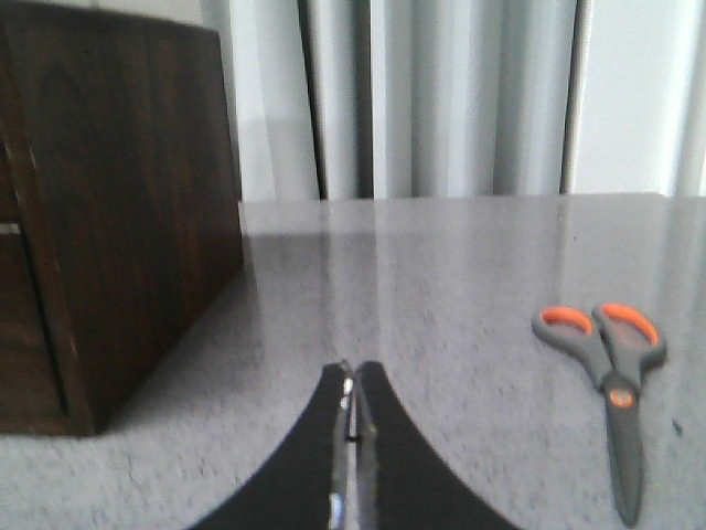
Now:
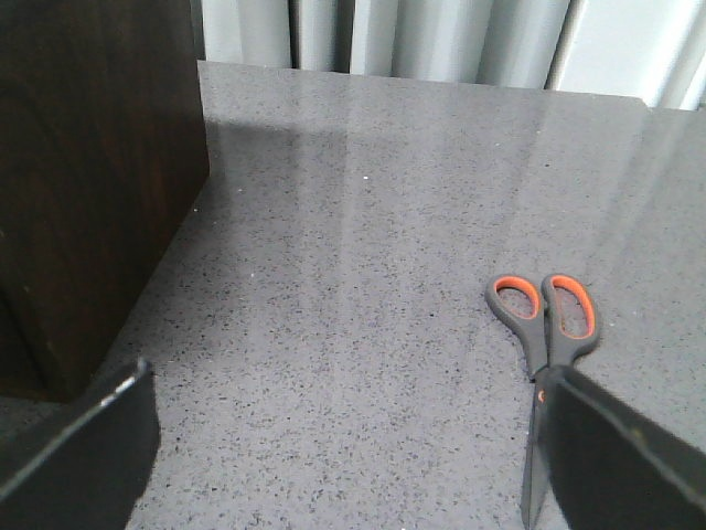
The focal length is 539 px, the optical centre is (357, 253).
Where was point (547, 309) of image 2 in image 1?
[602, 329]
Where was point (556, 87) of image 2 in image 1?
[571, 191]
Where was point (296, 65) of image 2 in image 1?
[324, 198]
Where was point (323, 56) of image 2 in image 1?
[348, 186]
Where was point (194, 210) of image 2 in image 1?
[229, 287]
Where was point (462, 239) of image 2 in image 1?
[499, 291]
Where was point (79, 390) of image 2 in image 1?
[98, 419]
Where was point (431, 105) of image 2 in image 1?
[452, 210]
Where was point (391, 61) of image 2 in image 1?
[410, 185]
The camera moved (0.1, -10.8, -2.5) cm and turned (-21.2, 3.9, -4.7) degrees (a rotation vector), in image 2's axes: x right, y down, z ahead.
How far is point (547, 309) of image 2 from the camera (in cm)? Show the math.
In image 1: (602, 329)
Lens distortion: small
Without the rotation = (602, 329) rotated by (21.2, -3.9, 4.7) degrees = (562, 146)
Disparity in y = 146 − 309 = -163 px
Pixels from centre = 146 − 253 = -107 px
Depth = (focal length × move down − pixels from centre × move ahead) / disparity = (539 × (-10.8) − (-107) × (-2.5)) / (-163) = (-5821.2 − 267.5) / (-163) = -6088.7 / (-163) = 37.4 cm
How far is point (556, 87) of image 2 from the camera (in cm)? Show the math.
In image 1: (571, 191)
Lens distortion: small
Without the rotation = (571, 191) rotated by (21.2, -3.9, 4.7) degrees = (564, -7)
Disparity in y = -7 − 87 = -94 px
Pixels from centre = -7 − 253 = -260 px
Depth = (focal length × move down − pixels from centre × move ahead) / disparity = (539 × (-10.8) − (-260) × (-2.5)) / (-94) = (-5821.2 − 650) / (-94) = -6471.2 / (-94) = 68.8 cm
